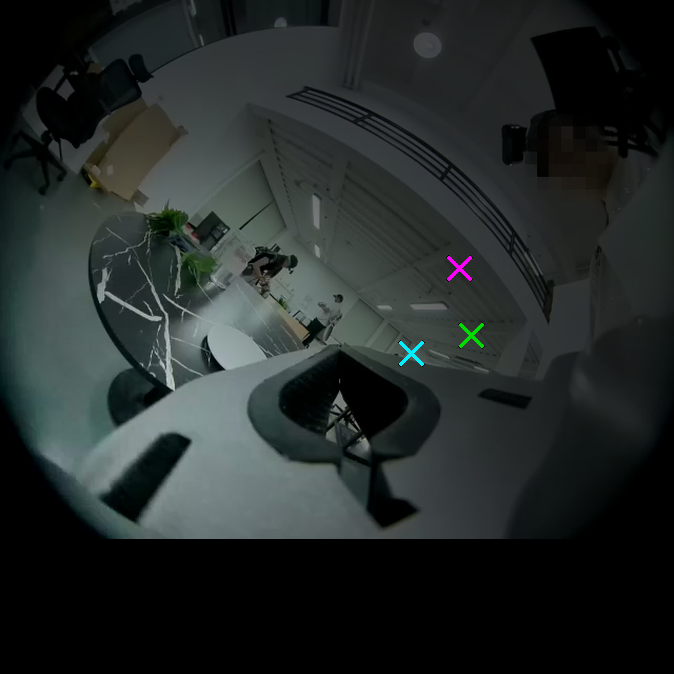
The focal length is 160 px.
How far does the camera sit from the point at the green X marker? 3.13 m
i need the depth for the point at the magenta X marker 2.15 m
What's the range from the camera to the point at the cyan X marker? 5.38 m
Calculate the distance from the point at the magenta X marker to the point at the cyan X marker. 4.67 m
